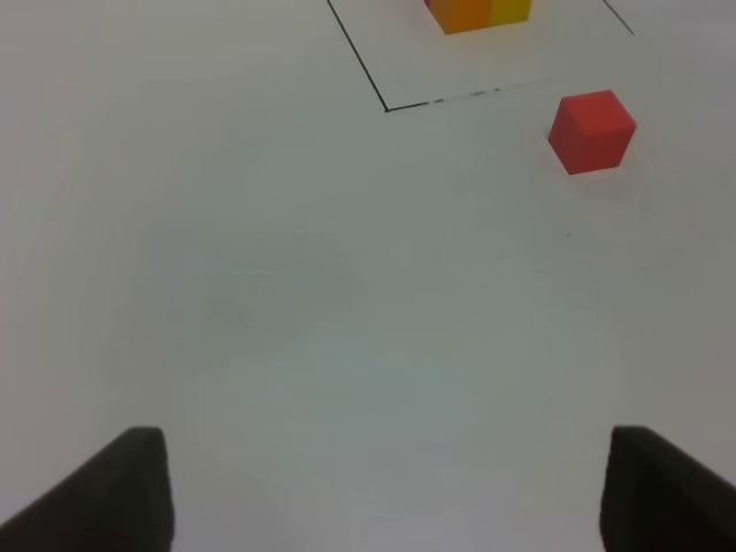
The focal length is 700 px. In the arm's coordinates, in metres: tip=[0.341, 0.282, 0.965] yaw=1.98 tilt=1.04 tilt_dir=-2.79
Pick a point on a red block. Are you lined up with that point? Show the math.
Red block: at (593, 127)
Where the gripper would land if it went straight down: below the picture
Error right in the picture ≈ 0.165 m
Error up in the picture ≈ 0.313 m
Picture right, in the arm's axes = (cos(yaw), sin(yaw)) = (cos(1.98), sin(1.98)) = (-0.398, 0.917)
Picture up, in the arm's axes = (-sin(yaw), cos(yaw)) = (-0.917, -0.398)
Move = error right × picture right + error up × picture up = 0.165 × (-0.398, 0.917) + 0.313 × (-0.917, -0.398) = (-0.353, 0.027) m
Goal = tip + move = (0.341, 0.282) + (-0.353, 0.027) = (-0.012, 0.309) m
Length of the move = √((-0.353)² + 0.027²) = 0.354 m
Lined up (within 0.02 m)? 0.354 ≥ 0.02, so no
